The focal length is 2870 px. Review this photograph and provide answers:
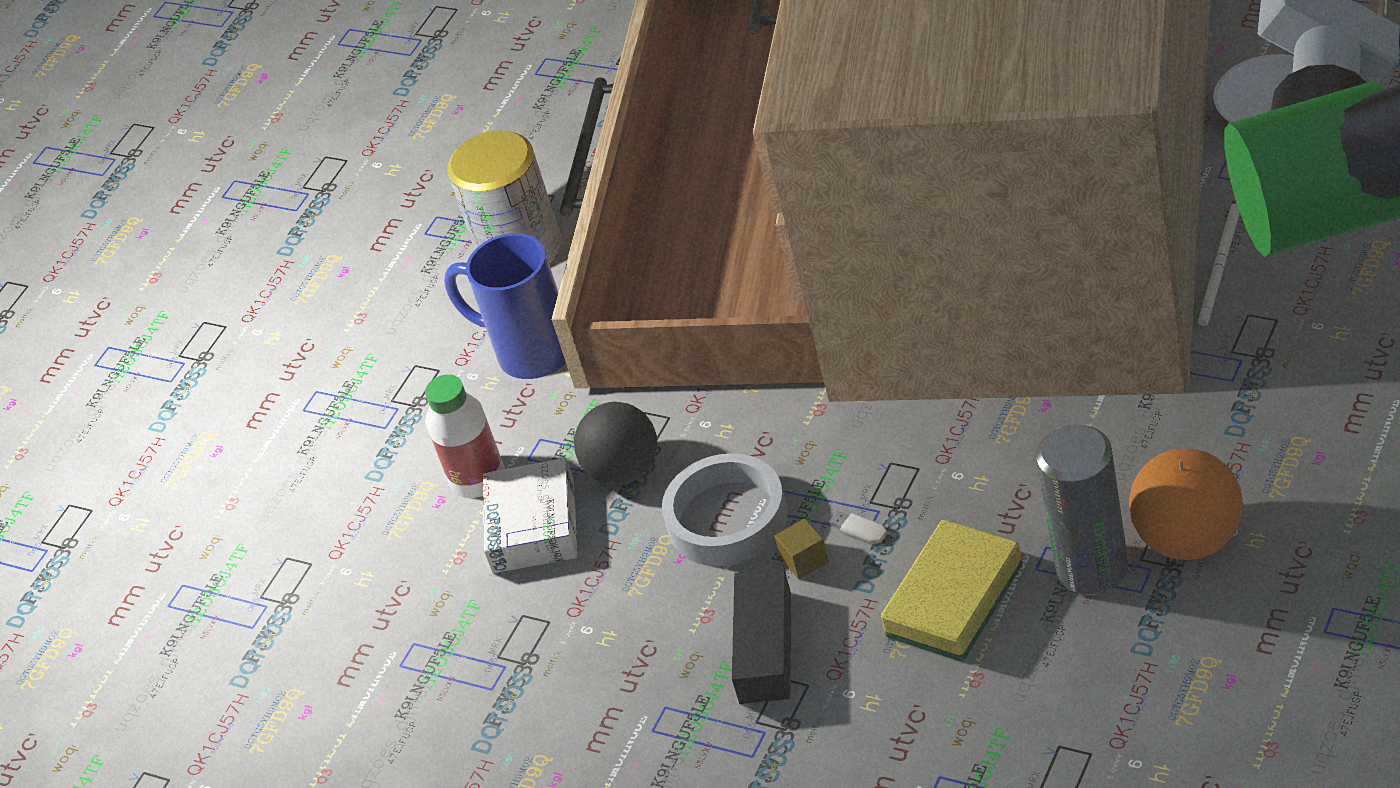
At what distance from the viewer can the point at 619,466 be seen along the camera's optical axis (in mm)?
2220

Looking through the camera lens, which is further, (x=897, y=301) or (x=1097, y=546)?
(x=897, y=301)

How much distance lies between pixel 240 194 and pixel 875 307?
2.294ft

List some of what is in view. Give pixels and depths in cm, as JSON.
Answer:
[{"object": "mug", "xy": [512, 303], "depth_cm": 230.2}, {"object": "USB stick", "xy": [859, 527], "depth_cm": 217.1}]

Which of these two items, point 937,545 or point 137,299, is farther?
point 137,299

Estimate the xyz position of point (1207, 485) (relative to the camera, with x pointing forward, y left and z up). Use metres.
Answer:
(2.048, -0.362, -0.065)

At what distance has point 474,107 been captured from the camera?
262.5 cm

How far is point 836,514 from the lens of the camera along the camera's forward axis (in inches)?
86.08

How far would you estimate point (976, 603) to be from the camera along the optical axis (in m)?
2.07

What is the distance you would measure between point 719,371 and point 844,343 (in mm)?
119

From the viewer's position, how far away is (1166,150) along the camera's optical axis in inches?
81.57

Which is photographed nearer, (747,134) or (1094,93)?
(1094,93)

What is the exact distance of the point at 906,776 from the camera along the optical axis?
2.01 metres

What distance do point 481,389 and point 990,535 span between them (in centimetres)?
48.0

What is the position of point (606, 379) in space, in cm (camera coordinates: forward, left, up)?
(232.1, 7.6, 1.2)

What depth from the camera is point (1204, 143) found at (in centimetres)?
239.7

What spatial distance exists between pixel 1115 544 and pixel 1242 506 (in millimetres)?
99

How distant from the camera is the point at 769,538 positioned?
2.18 m
